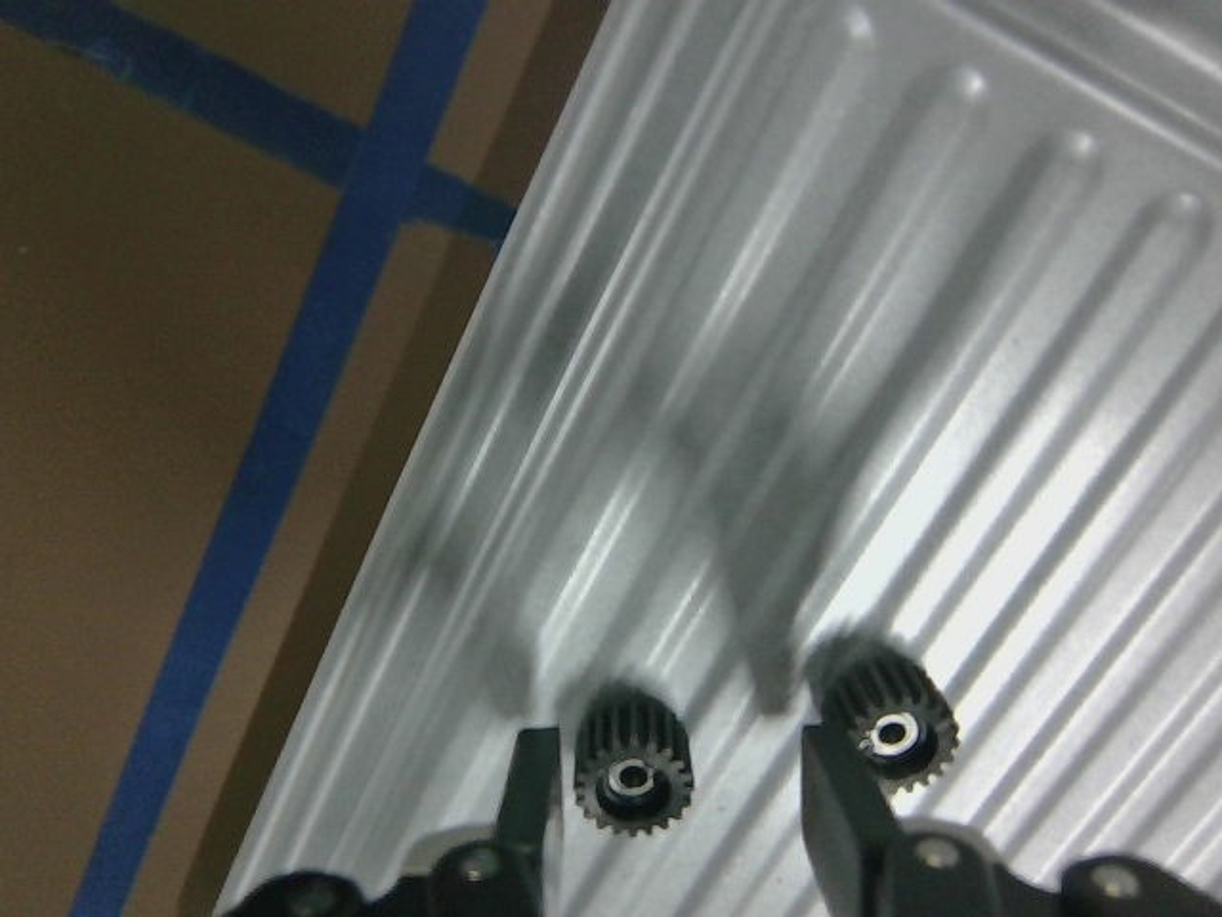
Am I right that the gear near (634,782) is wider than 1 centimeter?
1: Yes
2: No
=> 1: Yes
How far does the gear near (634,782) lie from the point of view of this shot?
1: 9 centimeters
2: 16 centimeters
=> 2: 16 centimeters
